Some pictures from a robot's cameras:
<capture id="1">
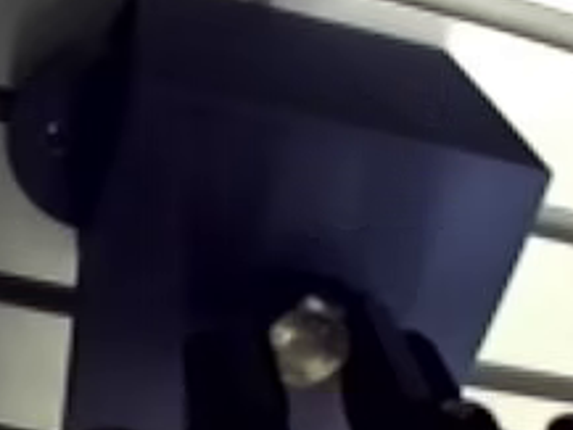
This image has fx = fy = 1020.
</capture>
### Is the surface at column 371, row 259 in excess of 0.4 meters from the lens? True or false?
False.

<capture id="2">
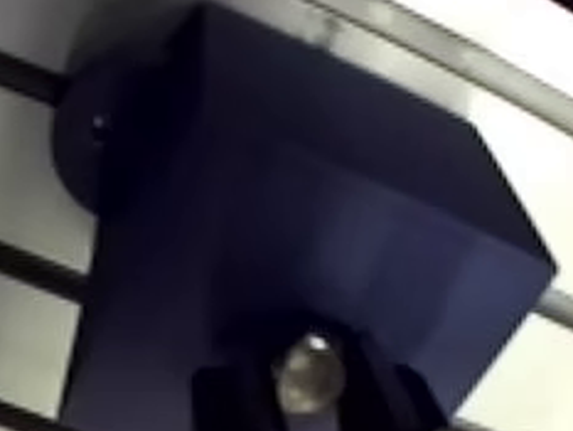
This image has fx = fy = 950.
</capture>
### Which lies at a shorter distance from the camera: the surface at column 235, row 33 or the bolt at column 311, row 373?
bolt at column 311, row 373

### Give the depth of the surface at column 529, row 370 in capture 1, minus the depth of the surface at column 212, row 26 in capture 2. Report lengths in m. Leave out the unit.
0.079

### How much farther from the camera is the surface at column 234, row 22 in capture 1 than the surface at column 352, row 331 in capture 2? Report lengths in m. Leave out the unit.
0.029

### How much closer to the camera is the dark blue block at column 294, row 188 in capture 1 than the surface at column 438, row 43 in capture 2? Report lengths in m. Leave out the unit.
0.067

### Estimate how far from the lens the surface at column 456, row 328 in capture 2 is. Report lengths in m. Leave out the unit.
0.181

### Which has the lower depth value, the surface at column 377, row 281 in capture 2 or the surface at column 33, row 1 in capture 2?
surface at column 377, row 281 in capture 2

